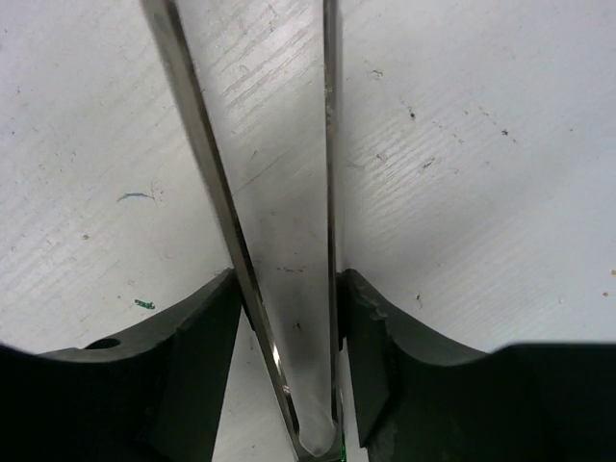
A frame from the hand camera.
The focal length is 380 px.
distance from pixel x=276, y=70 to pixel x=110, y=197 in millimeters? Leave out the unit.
76
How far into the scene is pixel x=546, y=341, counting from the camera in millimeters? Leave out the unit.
164
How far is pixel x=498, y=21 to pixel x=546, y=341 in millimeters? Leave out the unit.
131
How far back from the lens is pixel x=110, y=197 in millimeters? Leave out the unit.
139
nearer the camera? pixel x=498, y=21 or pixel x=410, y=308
pixel x=498, y=21
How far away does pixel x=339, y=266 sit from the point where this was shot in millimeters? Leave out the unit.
150
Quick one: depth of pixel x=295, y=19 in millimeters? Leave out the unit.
122
